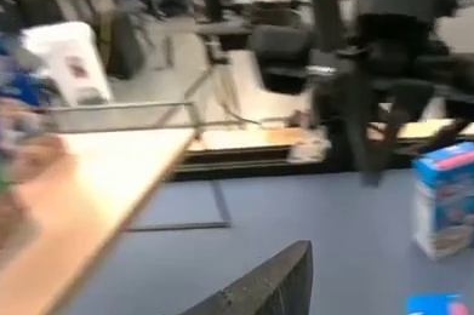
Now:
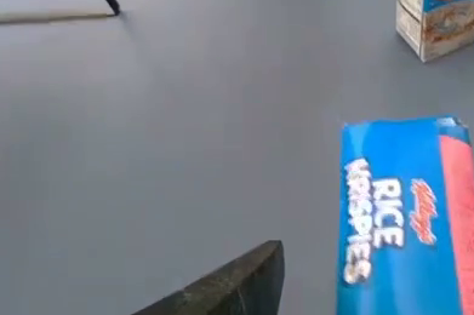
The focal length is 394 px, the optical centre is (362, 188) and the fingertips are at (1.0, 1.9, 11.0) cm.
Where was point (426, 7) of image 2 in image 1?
[434, 230]
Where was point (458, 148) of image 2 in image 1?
[460, 306]
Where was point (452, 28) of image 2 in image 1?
[450, 241]
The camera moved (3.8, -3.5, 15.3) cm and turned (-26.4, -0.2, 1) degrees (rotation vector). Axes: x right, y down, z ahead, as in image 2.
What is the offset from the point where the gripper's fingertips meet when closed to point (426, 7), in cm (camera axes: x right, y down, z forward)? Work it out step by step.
In image 1: (434, 230)
Lens distortion: small
Without the rotation = (434, 230) rotated by (26.4, 0.2, -1) degrees = (439, 41)
Disparity in y = 41 − 7 = 34 px
Pixels from centre = 41 − 188 = -147 px
Depth = (focal length × move down − pixels from centre × move ahead) / disparity = (394 × (-3.5) − (-147) × 15.3) / 34 = (-1379 − (-2249.1)) / 34 = 870.1 / 34 = 25.6 cm
Right of the camera = (x − centre x) × depth / focal length = (426 − 362) × 25.6 / 394 = 4.2 cm
Down from the camera = (y − centre y) × depth / focal length = (7 − 188) × 25.6 / 394 = -11.8 cm
From the fingertips = (right, down, depth) − fingertips = (4.2, -11.8, 25.6) − (1.0, 1.9, 11.0) = (3.2, -13.7, 14.6) cm
Between the fingers? no
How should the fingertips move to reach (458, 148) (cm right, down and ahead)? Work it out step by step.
In image 1: (460, 306)
Lens distortion: small
Without the rotation = (460, 306) rotated by (26.4, 0.2, -1) degrees = (459, 119)
Disparity in y = 119 − 148 = -29 px
Pixels from centre = 119 − 188 = -69 px
Depth = (focal length × move down − pixels from centre × move ahead) / disparity = (394 × (-3.5) − (-69) × 15.3) / (-29) = (-1379 − (-1055.7)) / (-29) = -323.3 / (-29) = 11.1 cm
Right of the camera = (x − centre x) × depth / focal length = (458 − 362) × 11.1 / 394 = 2.7 cm
Down from the camera = (y − centre y) × depth / focal length = (148 − 188) × 11.1 / 394 = -1.1 cm
From the fingertips = (right, down, depth) − fingertips = (2.7, -1.1, 11.1) − (1.0, 1.9, 11.0) = (1.7, -3.0, 0.1) cm
Between the fingers? no
